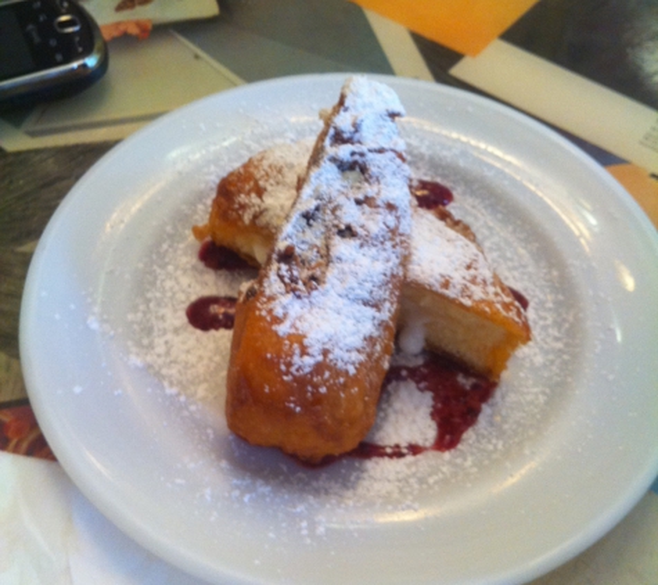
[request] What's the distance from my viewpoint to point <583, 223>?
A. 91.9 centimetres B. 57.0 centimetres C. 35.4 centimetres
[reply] C.
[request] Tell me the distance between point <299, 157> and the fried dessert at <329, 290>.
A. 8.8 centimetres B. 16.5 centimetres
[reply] A.
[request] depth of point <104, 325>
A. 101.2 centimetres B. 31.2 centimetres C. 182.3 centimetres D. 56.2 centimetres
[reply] B.
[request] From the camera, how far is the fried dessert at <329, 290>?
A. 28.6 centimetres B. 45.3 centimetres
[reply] A.
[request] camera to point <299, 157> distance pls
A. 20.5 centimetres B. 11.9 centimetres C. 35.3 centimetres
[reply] C.
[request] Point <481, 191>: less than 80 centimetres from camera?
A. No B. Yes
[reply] B.
